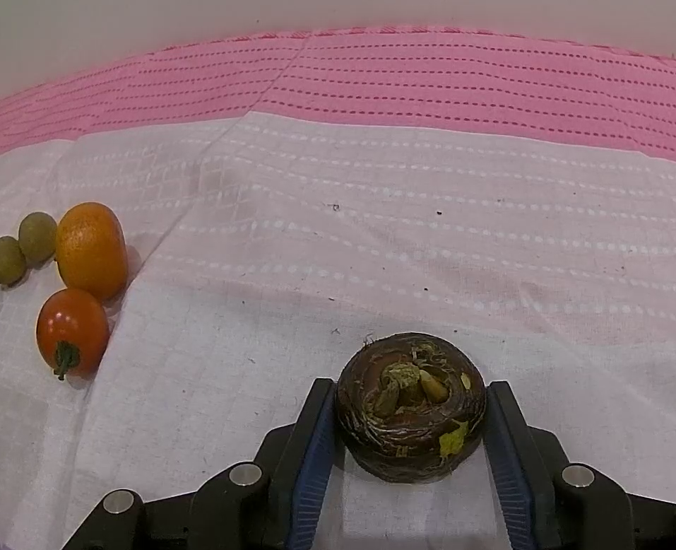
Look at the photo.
Nearer to camera: point (532, 437), or point (43, 396)? point (532, 437)
Would point (188, 244) be more than 40 cm from the camera in this shot? Answer yes or no. no
How much farther from the viewer is point (181, 320) than point (516, 479)? Give it in centimetres. approx. 7.6 cm
Would you say point (86, 195) or point (362, 261) is farther from the camera? point (86, 195)
